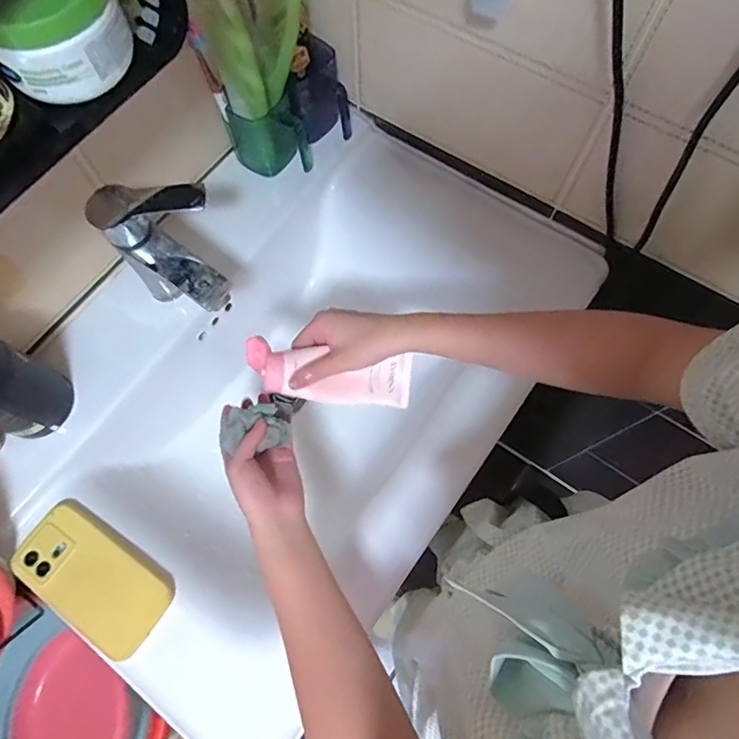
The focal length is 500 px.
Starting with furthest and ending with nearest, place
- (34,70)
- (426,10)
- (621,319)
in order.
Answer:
(426,10), (621,319), (34,70)

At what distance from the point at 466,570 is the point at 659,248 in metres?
0.43

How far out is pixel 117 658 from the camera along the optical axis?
0.48 m

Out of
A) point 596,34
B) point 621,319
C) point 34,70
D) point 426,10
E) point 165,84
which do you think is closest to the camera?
point 34,70

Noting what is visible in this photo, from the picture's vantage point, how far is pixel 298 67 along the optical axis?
24.20 inches

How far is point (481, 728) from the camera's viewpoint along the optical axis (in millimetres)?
277

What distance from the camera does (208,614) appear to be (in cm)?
50.7

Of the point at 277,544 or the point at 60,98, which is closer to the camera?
the point at 60,98

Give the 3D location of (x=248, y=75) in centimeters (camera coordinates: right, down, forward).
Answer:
(-13.2, -31.7, 54.4)

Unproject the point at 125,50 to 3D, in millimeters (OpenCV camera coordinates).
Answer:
(-174, -227, 356)

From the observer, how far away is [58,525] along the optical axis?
52.2 cm

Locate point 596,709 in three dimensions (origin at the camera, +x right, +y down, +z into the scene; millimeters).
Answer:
(90, 135, 195)

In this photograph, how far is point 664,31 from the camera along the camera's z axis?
0.43 m

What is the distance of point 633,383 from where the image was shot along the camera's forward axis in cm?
40.7

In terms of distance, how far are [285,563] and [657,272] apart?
542 millimetres

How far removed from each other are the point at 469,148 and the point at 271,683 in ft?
2.16

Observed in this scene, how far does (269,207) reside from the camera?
2.264 feet

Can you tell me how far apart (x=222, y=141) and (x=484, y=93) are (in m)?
0.36

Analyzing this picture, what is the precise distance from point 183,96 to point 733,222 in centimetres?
66.5

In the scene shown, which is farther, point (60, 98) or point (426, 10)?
point (426, 10)

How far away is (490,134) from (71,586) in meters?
0.69

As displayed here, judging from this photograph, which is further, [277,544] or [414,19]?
[414,19]

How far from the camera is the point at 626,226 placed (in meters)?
0.59
